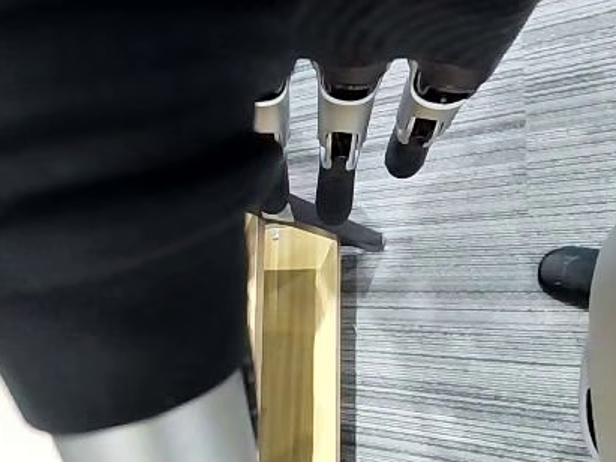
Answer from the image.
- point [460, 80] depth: 115 millimetres
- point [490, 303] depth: 537 millimetres
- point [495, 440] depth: 518 millimetres
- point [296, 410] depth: 525 millimetres
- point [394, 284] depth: 594 millimetres
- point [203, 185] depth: 52 millimetres
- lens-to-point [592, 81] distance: 517 millimetres
